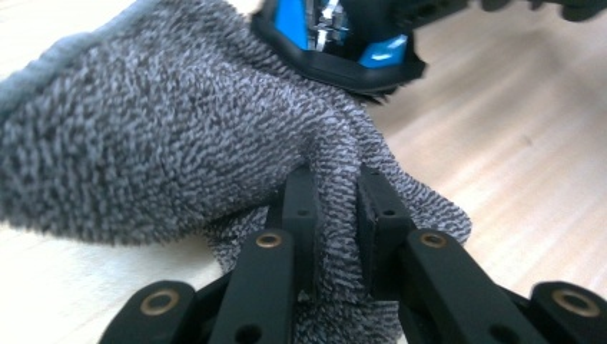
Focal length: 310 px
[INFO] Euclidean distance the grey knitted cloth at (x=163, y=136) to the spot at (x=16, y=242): 3.1 in
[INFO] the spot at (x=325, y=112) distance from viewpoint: 3.7 in
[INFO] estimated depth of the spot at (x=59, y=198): 2.6 in
